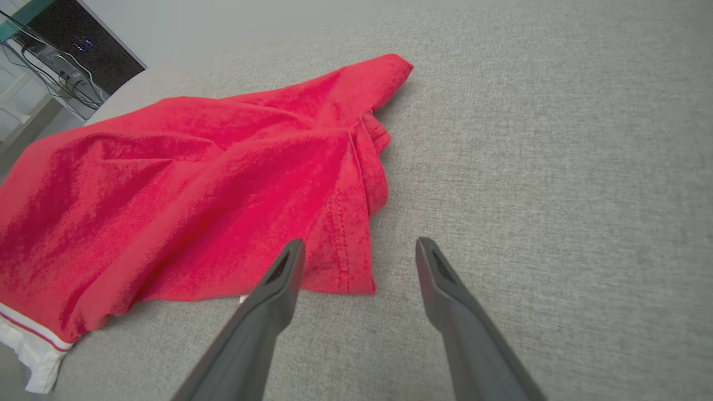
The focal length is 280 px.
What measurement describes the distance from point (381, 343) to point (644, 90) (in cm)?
18.8

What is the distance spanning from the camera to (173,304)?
0.553 ft

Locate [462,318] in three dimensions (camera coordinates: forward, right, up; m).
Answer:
(0.074, 0.029, -0.032)

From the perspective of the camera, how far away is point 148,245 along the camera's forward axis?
0.507ft

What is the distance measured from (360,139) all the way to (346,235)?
48 millimetres

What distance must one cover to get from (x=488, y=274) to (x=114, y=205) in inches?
9.65

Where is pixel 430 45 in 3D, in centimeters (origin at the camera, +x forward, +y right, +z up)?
(21.9, 6.2, 12.5)

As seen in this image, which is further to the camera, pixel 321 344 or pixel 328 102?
pixel 328 102

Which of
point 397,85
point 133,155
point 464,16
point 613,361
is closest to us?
point 613,361

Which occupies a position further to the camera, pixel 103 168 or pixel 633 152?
pixel 103 168

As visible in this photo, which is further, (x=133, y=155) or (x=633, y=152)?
(x=133, y=155)

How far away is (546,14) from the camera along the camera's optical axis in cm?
20.2

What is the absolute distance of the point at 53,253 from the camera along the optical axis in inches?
7.27

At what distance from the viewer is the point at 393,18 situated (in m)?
0.268

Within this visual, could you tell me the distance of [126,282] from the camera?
0.153m

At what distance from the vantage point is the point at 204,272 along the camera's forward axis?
0.155 m

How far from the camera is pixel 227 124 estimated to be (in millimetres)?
204

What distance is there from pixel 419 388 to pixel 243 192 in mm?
128

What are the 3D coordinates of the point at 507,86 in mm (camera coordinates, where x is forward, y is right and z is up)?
(169, 96, 71)

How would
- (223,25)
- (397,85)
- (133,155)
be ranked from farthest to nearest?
(223,25) > (133,155) > (397,85)

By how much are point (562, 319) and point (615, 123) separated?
105 mm

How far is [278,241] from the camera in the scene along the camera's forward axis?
0.144 metres

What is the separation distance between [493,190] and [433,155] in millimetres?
39
